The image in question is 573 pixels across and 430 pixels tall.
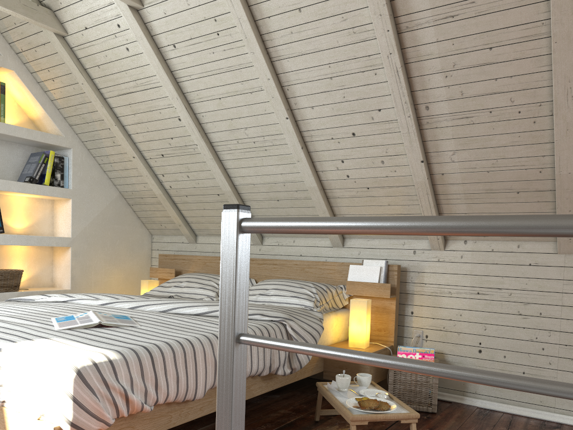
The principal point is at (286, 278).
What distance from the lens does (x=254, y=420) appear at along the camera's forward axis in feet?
7.21

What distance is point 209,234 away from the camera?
3.52m

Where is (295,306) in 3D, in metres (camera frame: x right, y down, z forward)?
(0.05, 0.15, 2.63)

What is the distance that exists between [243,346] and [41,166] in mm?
2931

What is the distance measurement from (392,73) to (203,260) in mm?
1889

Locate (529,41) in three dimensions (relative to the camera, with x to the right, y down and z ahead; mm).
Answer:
(860, -839, 1741)

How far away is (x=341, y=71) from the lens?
84.0 inches

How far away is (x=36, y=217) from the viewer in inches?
130

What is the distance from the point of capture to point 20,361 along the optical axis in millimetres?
1409

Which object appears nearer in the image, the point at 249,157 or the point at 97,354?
the point at 97,354

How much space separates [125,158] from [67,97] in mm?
487

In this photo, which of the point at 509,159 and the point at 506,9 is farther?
the point at 509,159

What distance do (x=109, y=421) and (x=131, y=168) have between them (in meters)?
2.30

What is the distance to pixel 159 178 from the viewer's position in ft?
10.7

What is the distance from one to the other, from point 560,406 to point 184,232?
8.38 ft

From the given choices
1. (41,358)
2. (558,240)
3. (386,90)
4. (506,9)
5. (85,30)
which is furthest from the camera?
(85,30)

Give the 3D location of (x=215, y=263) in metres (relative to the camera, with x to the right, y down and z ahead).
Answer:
(-0.49, -0.10, 3.38)

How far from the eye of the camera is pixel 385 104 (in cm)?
216

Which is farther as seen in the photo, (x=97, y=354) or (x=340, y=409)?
(x=340, y=409)

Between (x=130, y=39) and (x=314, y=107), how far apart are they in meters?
1.02

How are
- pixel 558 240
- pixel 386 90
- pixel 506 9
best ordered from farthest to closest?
pixel 558 240 > pixel 386 90 > pixel 506 9

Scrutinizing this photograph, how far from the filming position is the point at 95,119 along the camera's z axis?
3.08 meters

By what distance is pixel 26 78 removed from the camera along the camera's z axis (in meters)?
2.99
